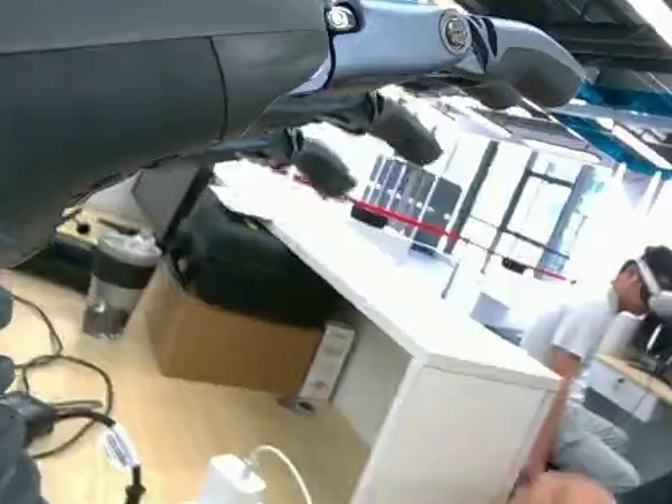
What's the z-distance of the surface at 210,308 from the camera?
~87.3 cm
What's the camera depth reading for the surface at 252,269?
~87.9 cm
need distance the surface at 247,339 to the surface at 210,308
~7.9 cm
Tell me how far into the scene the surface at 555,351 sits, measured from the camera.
~198.7 cm
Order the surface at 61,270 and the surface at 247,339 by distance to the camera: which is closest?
the surface at 247,339
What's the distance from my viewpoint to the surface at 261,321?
~90.7 cm
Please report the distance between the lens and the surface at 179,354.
~87.9 cm
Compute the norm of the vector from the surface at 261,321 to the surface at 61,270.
~39.1 cm
